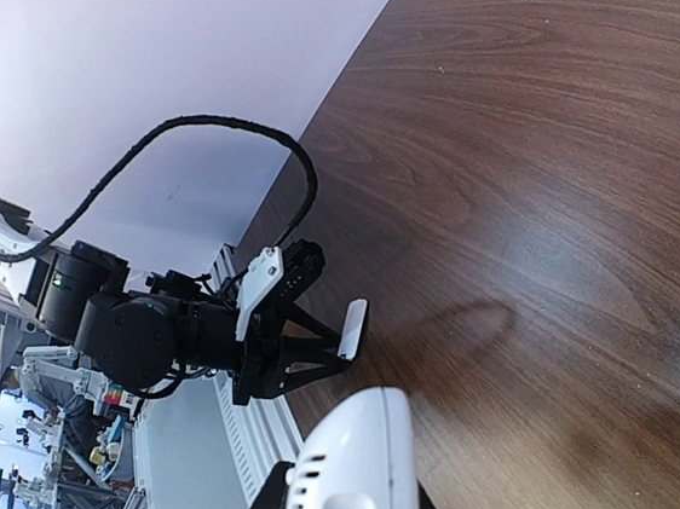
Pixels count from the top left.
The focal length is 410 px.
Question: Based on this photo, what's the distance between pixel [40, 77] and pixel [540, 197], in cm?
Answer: Pixel [40, 77] and pixel [540, 197] sit about 74.0 cm from each other.

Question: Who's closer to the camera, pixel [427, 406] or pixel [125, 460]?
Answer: Of pixel [427, 406] and pixel [125, 460], the one in front from the camera's view is pixel [427, 406].

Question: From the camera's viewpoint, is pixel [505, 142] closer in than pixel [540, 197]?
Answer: no

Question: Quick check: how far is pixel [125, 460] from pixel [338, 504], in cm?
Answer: The actual distance between pixel [125, 460] and pixel [338, 504] is close to 197.9 cm.

